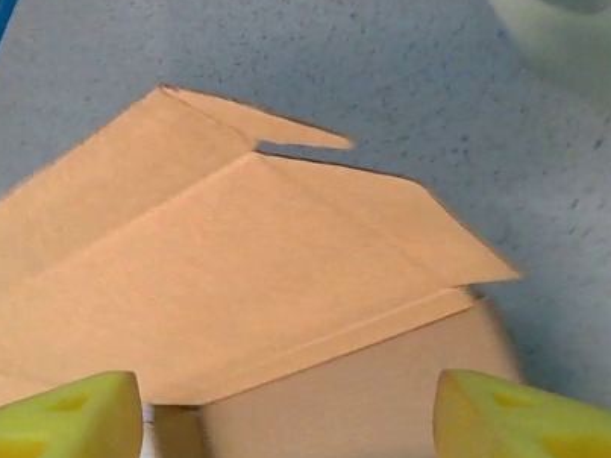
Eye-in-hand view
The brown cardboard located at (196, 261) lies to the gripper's left.
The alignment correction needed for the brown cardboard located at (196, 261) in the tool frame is 3.1 cm to the left and 4.6 cm down.
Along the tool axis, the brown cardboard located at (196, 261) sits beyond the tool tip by 10.7 cm.
